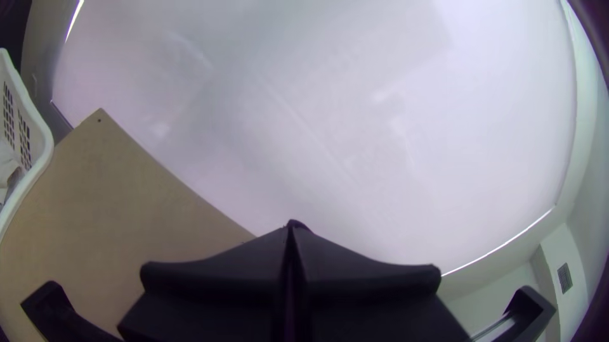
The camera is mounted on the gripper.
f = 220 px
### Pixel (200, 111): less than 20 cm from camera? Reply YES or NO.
NO

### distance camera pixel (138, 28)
approximately 31.1 cm

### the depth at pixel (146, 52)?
approximately 35.1 cm

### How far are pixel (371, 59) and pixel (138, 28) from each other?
approximately 49.6 cm

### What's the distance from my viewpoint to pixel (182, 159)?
approximately 52.6 cm

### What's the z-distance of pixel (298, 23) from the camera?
approximately 31.4 cm

